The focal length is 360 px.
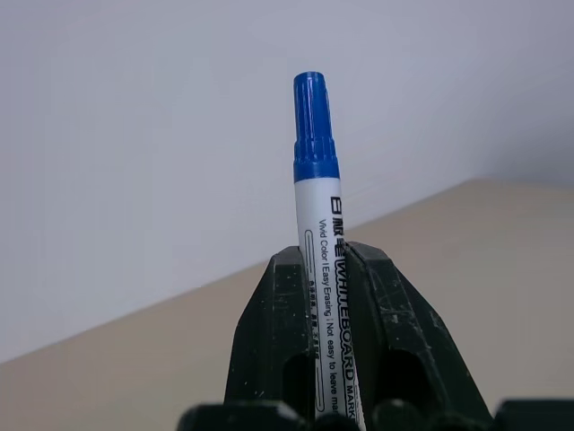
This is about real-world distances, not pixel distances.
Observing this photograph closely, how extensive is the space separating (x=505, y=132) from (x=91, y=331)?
37.25 inches

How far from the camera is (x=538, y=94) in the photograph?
83.9 centimetres

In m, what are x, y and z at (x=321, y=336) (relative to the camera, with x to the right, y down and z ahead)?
(0.009, 0.031, 0.090)

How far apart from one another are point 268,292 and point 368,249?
34 millimetres

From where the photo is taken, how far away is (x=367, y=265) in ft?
0.260

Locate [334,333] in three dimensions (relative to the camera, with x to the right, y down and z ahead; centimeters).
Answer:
(1.2, 3.0, 9.0)

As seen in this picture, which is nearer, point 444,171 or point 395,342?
point 395,342

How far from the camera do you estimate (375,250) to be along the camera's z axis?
0.093 m

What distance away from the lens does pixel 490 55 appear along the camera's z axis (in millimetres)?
781

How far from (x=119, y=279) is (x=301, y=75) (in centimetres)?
51.7

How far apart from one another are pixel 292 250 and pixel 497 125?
0.903 metres

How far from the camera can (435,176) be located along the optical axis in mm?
796

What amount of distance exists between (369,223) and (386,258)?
0.640m

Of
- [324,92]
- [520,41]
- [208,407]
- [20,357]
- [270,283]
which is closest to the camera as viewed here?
[208,407]

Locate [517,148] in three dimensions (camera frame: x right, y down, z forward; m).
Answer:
(0.559, -0.167, 0.852)

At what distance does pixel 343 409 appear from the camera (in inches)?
3.42

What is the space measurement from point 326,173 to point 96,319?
0.548 meters

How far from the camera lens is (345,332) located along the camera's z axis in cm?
9.1

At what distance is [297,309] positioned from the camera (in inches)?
2.66

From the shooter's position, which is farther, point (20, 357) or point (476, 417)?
point (20, 357)

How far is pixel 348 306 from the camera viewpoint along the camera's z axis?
0.298 ft

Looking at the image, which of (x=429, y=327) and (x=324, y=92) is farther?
(x=324, y=92)

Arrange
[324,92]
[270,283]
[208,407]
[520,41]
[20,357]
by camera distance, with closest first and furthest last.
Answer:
[208,407] → [270,283] → [324,92] → [20,357] → [520,41]
